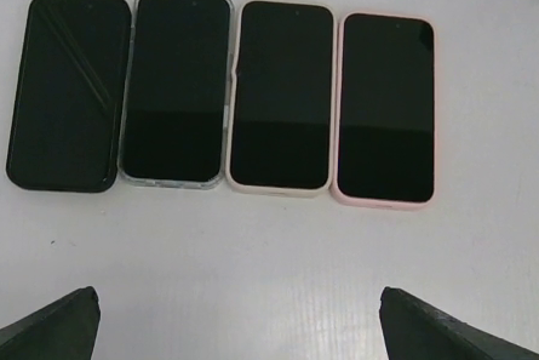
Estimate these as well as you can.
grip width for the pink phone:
7.2 centimeters
